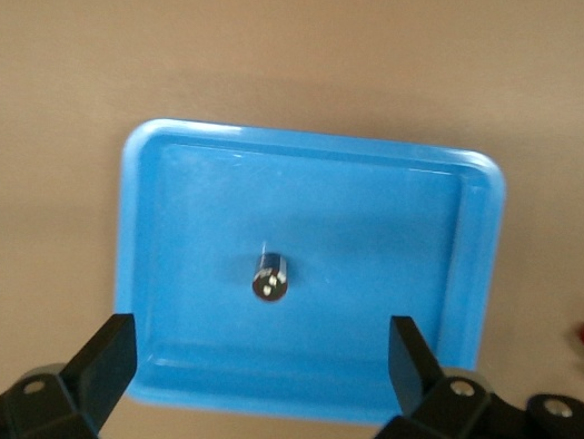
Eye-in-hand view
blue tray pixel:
(375, 227)
